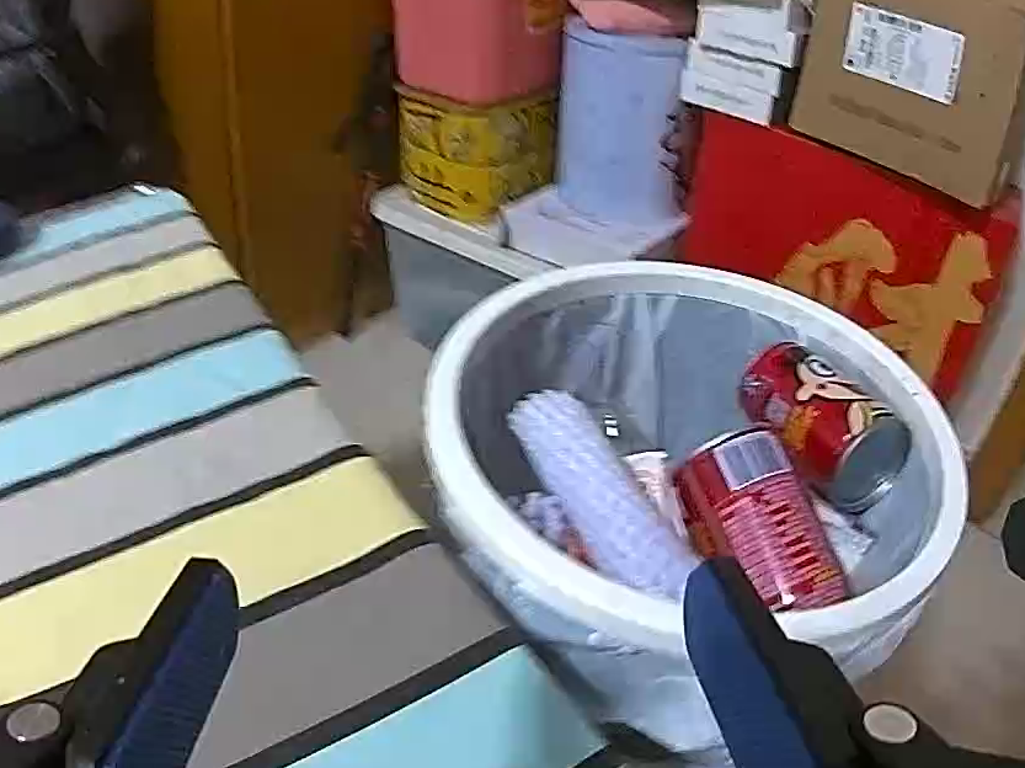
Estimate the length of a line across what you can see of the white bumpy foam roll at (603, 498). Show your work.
True span ≈ 3.0 cm
Edges: (569, 524), (634, 476)
Span in pixels = √((634 - 569)² + (524 - 476)²) = 81 px
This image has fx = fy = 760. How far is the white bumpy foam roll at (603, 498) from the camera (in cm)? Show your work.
Depth = focal length × true span / span in pixels = 760 × 3.0 / 81 = 28.1 cm
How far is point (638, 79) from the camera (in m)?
0.841
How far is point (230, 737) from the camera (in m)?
0.194
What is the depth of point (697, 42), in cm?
77.4
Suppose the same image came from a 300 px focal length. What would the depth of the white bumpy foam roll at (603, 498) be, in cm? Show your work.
Depth = focal length × true span / span in pixels = 300 × 3.0 / 81 = 11.1 cm
